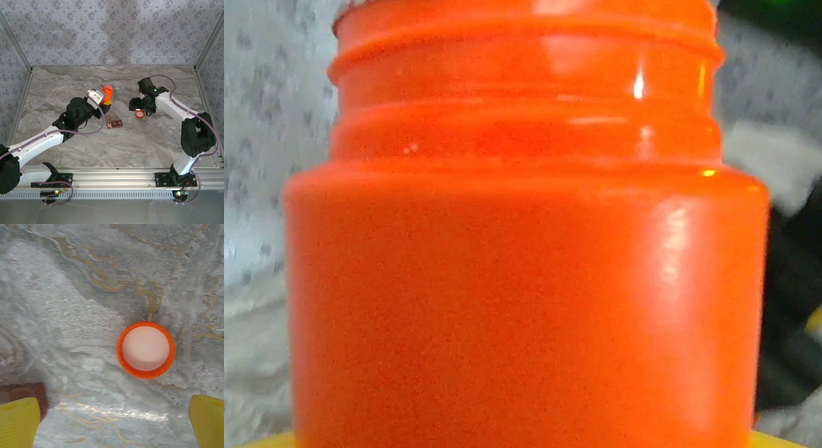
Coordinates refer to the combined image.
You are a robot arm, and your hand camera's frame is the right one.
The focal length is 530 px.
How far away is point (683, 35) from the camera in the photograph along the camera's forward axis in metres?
0.056

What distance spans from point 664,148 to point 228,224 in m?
0.536

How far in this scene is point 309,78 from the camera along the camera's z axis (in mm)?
503

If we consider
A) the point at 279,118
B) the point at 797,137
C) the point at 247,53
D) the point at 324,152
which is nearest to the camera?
the point at 247,53

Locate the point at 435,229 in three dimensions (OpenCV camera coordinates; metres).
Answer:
(-0.008, 0.001, 0.047)

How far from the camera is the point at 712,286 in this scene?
5.1 cm

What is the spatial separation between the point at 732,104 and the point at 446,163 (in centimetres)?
77.2

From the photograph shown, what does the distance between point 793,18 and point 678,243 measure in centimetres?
15.8

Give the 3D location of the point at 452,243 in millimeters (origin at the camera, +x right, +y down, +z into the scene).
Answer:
(-6, 2, 47)

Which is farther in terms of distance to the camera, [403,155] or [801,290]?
[801,290]

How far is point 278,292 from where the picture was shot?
19.82 inches

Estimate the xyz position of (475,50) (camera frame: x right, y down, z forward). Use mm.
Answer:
(-5, -17, 51)

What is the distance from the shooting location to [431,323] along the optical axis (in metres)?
0.048

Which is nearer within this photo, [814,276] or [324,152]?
[814,276]

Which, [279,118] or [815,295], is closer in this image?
[815,295]

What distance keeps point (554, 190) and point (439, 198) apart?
0.010m

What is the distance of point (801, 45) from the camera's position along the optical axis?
178mm

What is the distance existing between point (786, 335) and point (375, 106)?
0.637ft

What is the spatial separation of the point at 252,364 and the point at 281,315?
5.6cm

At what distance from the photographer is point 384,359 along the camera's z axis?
1.93 inches

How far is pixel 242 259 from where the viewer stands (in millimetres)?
521

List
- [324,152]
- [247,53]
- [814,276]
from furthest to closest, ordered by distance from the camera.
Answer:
[324,152], [247,53], [814,276]

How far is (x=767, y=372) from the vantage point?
0.666ft
